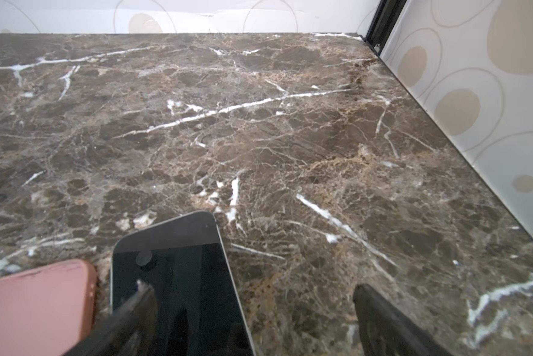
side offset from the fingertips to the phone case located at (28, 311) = Left: 13.5 cm.
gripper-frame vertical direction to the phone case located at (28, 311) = Down.
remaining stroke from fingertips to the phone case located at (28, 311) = 1.2 cm.
